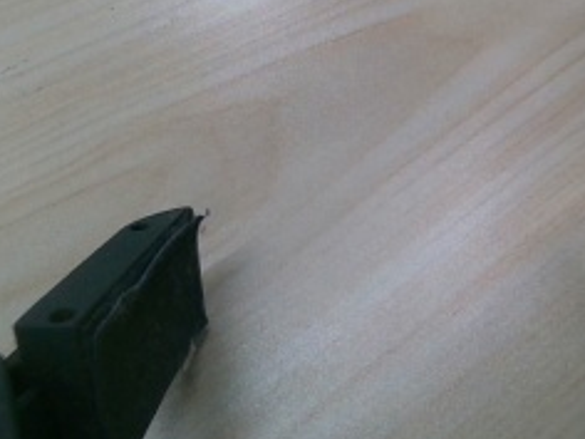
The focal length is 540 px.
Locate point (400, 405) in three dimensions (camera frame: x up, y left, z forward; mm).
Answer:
(-33, -19, 95)

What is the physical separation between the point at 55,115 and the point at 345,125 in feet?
0.226

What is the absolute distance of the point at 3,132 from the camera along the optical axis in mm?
133

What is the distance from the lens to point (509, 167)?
4.53 inches

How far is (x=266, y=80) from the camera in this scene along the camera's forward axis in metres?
0.133

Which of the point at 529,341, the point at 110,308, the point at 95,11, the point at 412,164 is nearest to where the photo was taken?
the point at 110,308

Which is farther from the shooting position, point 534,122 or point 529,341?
point 534,122

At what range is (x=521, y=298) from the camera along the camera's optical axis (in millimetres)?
101

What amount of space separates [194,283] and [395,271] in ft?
0.133

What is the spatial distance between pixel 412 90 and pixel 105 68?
0.252ft

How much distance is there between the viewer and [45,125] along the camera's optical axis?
0.435 feet

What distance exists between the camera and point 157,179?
123 millimetres

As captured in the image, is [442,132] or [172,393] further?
[442,132]

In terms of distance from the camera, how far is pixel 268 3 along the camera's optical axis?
5.73 inches

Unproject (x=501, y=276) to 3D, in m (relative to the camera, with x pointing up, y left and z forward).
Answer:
(-0.011, -0.042, 0.104)

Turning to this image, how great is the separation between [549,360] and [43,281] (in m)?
0.100

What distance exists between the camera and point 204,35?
14.2 cm

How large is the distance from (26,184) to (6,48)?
4.4cm

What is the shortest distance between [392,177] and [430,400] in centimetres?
4.7

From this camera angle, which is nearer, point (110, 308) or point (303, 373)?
point (110, 308)

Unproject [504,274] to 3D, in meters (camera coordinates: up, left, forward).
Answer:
(-0.011, -0.043, 0.104)

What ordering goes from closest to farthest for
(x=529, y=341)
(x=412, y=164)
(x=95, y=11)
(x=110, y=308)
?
(x=110, y=308)
(x=529, y=341)
(x=412, y=164)
(x=95, y=11)

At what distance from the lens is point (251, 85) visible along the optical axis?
133mm
